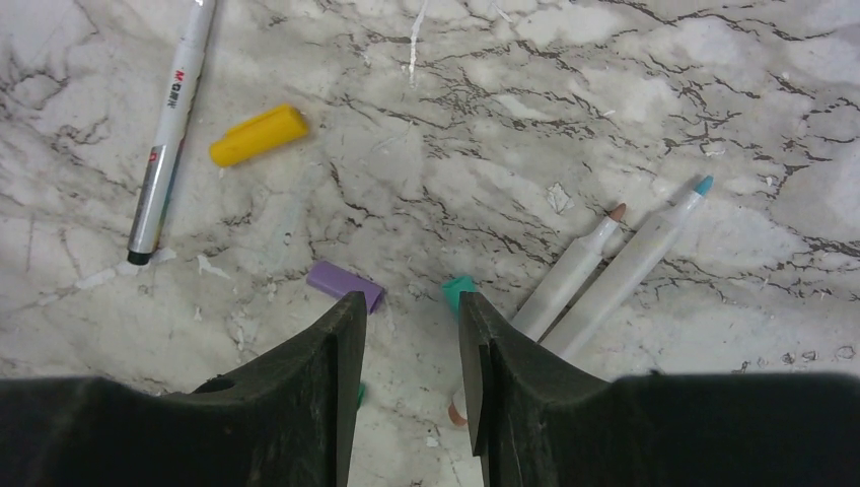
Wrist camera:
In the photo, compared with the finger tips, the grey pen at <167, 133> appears higher.
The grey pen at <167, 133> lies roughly 12.6 centimeters from the fingertips.
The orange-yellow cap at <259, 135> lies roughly 9.2 centimeters from the fingertips.
